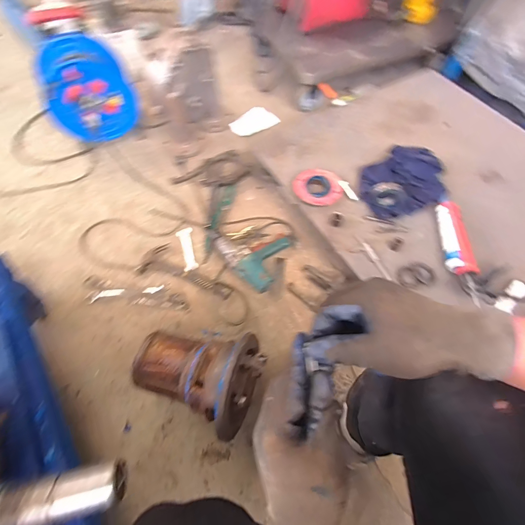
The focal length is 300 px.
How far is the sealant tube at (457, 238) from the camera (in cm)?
91.1
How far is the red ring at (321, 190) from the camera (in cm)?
101.5
